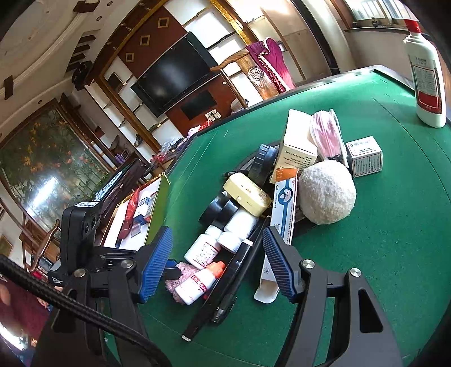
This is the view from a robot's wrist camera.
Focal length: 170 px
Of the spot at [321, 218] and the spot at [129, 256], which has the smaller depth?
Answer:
spot at [321, 218]
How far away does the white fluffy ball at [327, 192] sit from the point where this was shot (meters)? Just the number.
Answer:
0.136
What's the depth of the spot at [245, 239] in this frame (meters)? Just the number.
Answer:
0.199
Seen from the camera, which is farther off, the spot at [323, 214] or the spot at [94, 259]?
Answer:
spot at [94, 259]
